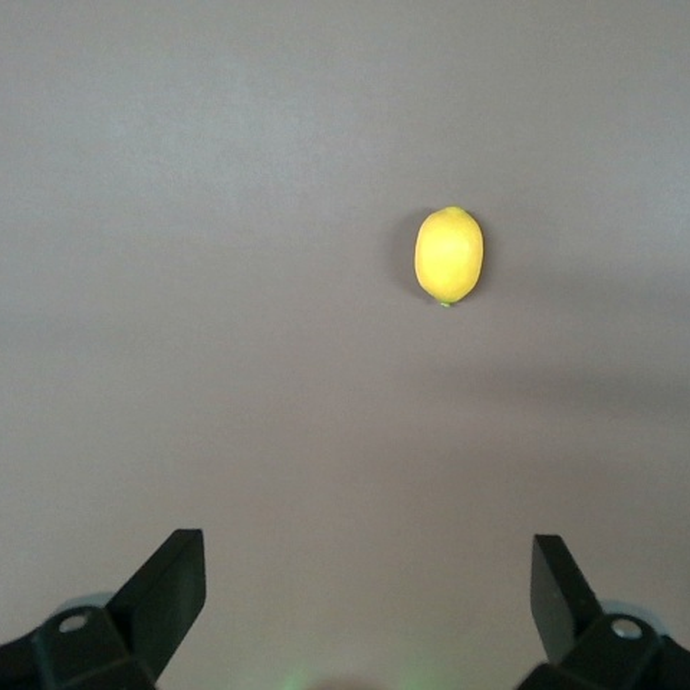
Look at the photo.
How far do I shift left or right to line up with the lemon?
0.049 m to the right
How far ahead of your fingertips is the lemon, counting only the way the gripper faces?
approximately 0.341 m
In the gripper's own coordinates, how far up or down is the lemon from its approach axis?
0.128 m up
